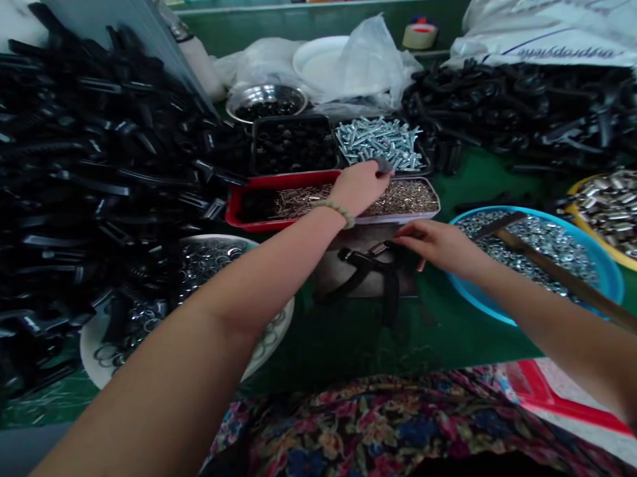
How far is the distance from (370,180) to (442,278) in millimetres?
225

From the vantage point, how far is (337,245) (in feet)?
1.333

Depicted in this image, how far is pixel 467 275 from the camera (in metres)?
0.287

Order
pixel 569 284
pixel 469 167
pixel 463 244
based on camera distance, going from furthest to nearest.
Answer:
1. pixel 469 167
2. pixel 569 284
3. pixel 463 244

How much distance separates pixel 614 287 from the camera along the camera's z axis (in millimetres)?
338

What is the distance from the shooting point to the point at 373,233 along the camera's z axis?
0.408 meters

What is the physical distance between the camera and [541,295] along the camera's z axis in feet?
0.850

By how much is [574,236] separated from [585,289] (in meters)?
0.124

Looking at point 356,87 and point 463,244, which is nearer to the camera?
point 463,244

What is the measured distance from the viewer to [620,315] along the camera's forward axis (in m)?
0.294

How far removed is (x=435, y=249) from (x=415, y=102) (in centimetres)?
47.8

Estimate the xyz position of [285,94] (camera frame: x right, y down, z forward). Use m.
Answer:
(-0.079, -0.457, 0.544)

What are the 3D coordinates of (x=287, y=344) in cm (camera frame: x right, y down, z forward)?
(-4.0, 18.6, 35.1)

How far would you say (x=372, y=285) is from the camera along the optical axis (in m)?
0.373

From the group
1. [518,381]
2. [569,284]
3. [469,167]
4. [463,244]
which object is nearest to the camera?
[463,244]

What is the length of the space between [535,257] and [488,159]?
29.0 cm

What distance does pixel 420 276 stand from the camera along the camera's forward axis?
376mm

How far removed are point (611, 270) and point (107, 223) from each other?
2.399ft

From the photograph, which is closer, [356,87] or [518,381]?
[356,87]

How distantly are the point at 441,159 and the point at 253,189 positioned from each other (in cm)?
38.5

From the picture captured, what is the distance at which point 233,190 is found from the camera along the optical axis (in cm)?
40.8

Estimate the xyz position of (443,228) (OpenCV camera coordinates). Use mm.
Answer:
(157, -17, 296)

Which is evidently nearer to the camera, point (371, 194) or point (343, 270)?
point (371, 194)
